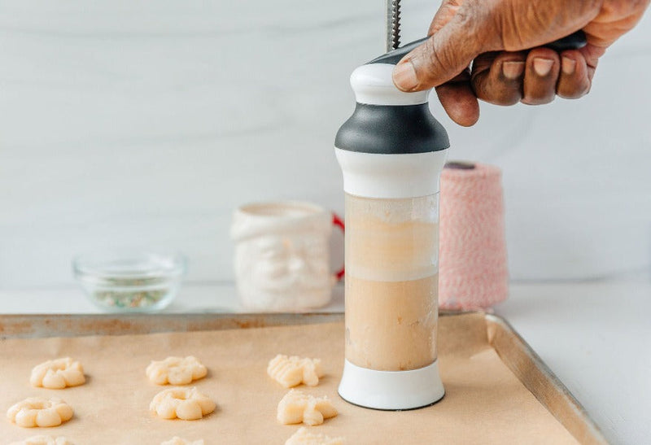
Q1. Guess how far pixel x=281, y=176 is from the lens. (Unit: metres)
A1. 1.187

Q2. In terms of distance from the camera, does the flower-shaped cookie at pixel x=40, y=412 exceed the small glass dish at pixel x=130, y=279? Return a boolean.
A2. false

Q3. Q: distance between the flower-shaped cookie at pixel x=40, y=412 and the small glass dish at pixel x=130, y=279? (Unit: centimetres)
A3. 23.9

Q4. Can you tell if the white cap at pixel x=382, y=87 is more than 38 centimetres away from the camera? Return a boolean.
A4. true

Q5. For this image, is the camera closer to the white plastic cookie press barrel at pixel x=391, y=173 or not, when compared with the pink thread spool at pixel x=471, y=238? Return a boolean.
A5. true

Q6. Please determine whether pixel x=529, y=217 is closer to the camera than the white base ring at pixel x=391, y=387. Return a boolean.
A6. false

